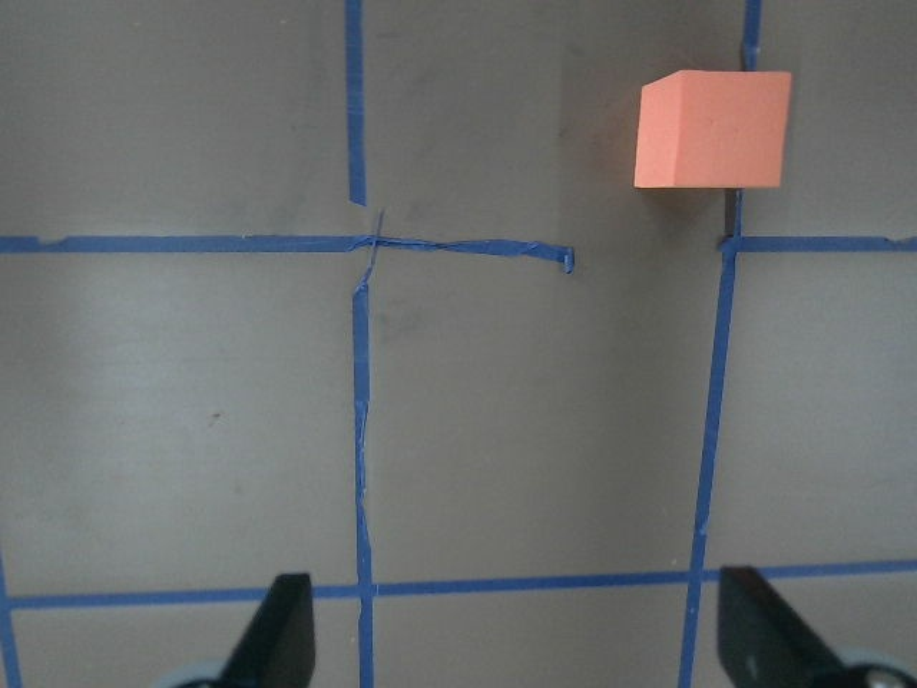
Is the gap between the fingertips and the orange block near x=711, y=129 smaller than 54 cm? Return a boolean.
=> True
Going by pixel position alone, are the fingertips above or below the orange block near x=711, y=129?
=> Below
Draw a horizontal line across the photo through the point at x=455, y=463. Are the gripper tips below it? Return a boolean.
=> True
